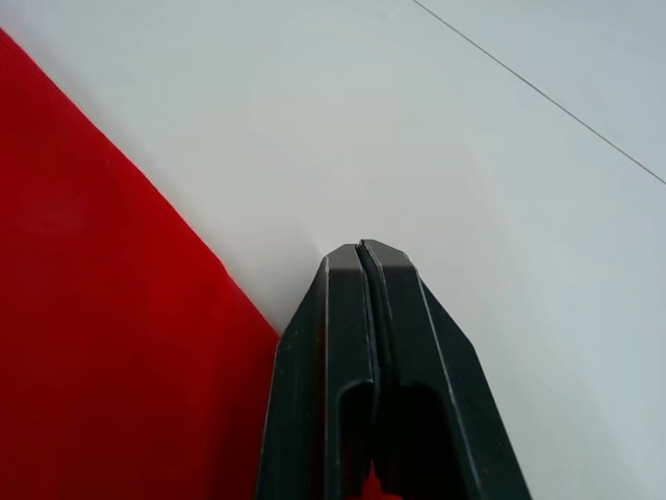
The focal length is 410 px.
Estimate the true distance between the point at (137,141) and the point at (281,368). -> 0.09 m
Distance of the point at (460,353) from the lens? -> 0.06 m
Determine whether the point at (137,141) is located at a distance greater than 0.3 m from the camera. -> No
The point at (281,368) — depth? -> 0.06 m
